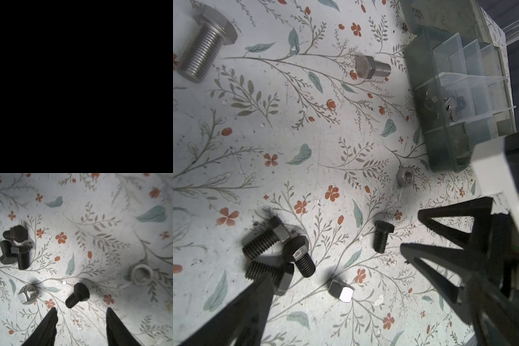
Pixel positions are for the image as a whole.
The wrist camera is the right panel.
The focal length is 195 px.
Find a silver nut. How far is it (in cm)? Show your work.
Pixel: (342, 290)
Opposite edges: (329, 284), (352, 296)
Size in pixels = √((352 − 329)² + (296 − 284)²) = 26 px
Real size ≈ 2.5 cm
Depth = focal length × real size ÷ size in pixels = 195 × 2.5 ÷ 26 = 18.8 cm
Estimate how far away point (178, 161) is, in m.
0.141
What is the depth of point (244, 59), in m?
0.172
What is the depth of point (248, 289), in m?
0.081
